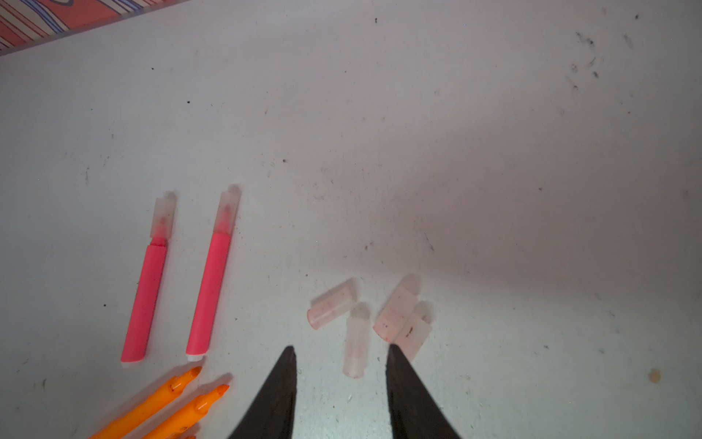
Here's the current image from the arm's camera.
**What distance is the point at (286, 203) from the camera at in cm? Tell me briefly.**
Approximately 22.1 cm.

**farther from camera: the point at (604, 243) or the point at (497, 21)? Tell me briefly.**
I'd go with the point at (497, 21).

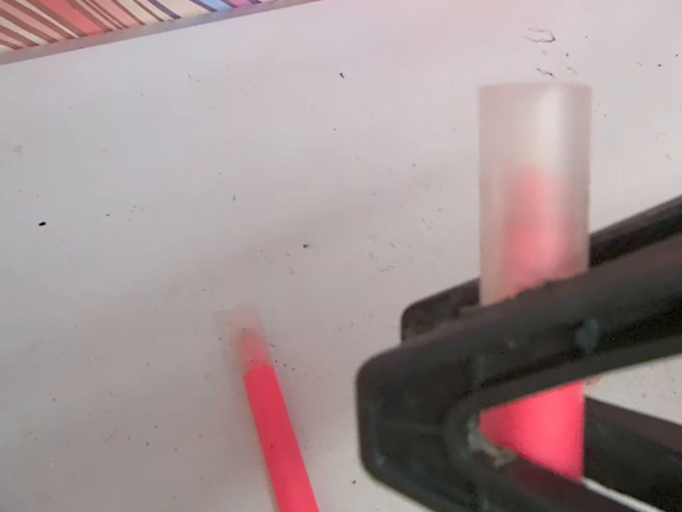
**What distance is the point at (83, 165) from the camera at in cm? Tell me briefly.**
Approximately 42.5 cm.

**farther from camera: the point at (323, 26) or the point at (82, 346)? Tell me briefly.**
I'd go with the point at (323, 26).

